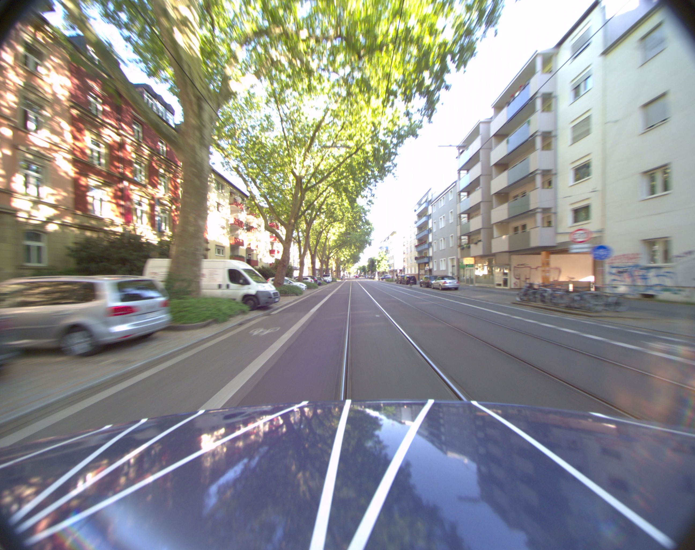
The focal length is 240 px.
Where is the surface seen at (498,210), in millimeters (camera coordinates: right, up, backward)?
(13700, 6130, -22331)

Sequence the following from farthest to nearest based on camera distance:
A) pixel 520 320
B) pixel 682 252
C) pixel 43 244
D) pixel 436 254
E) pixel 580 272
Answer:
pixel 436 254
pixel 580 272
pixel 43 244
pixel 682 252
pixel 520 320

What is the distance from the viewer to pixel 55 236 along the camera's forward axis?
1406 cm

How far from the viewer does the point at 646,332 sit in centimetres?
722

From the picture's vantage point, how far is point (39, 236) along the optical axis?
13870mm

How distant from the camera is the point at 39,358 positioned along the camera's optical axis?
5.24 meters

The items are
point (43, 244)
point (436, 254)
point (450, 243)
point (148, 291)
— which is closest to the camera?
point (148, 291)

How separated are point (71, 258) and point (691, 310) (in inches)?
1182

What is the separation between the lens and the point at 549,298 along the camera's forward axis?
37.6 ft

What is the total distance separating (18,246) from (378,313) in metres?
18.6

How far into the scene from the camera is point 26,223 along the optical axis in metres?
12.8

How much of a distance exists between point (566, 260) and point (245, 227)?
41.3 metres

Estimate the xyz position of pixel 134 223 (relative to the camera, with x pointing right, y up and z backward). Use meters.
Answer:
(-16.60, 4.20, -18.92)

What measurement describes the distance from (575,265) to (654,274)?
41.1 feet

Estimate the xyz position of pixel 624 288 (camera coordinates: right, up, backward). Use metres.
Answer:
(15.04, -0.60, -13.33)

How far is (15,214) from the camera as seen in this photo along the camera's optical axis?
11.8 metres

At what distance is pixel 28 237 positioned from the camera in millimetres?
13419

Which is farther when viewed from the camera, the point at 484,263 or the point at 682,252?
the point at 484,263

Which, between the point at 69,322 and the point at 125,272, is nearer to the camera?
the point at 69,322

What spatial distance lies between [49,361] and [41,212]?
572 inches

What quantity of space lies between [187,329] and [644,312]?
17.2 m

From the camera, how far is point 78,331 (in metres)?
4.77
